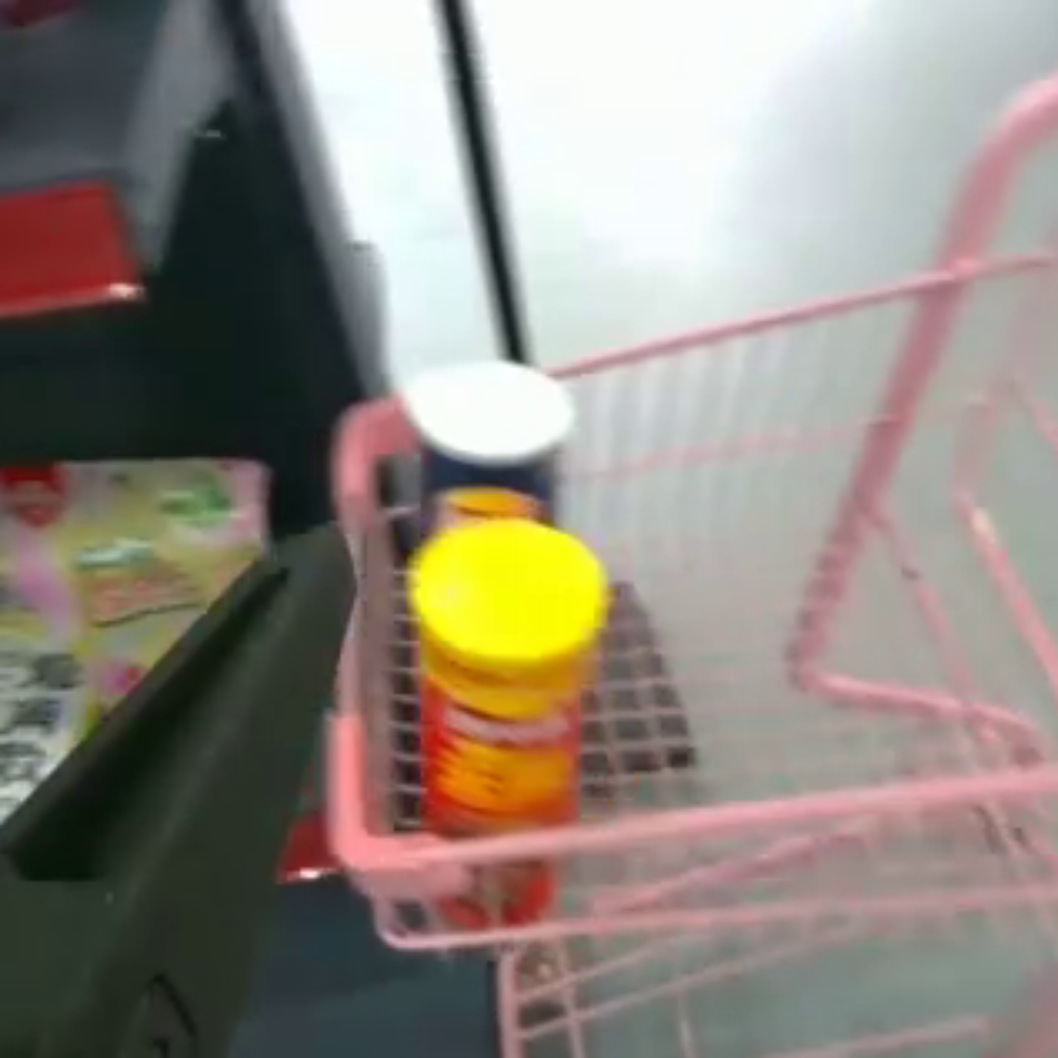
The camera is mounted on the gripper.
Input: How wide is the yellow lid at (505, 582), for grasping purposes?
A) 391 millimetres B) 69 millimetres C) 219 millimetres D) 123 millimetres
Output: B) 69 millimetres
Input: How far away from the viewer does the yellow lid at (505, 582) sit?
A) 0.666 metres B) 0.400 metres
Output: B) 0.400 metres
